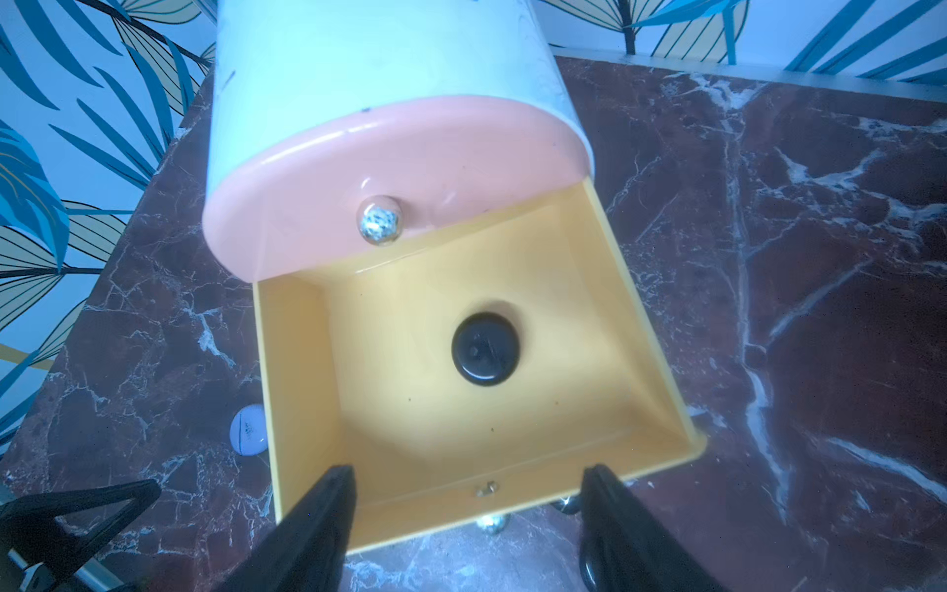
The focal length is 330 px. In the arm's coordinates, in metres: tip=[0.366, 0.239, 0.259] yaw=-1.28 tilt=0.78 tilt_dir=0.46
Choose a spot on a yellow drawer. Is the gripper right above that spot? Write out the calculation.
Yellow drawer: pixel (297, 390)
Where the gripper would land: (502, 436)
Error right in the picture ≈ -0.131 m
Error up in the picture ≈ 0.028 m
Picture right, in the arm's axes = (cos(yaw), sin(yaw)) = (cos(-1.28), sin(-1.28)) = (0.287, -0.958)
Picture up, in the arm's axes = (-sin(yaw), cos(yaw)) = (0.958, 0.287)
Move = error right × picture right + error up × picture up = -0.131 × (0.287, -0.958) + 0.028 × (0.958, 0.287) = (-0.011, 0.134) m
New position = tip + move = (0.366, 0.239) + (-0.011, 0.134) = (0.355, 0.373) m
Length of the move = √((-0.011)² + 0.134²) = 0.134 m
Lined up (within 0.02 m)? 0.134 ≥ 0.02, so no
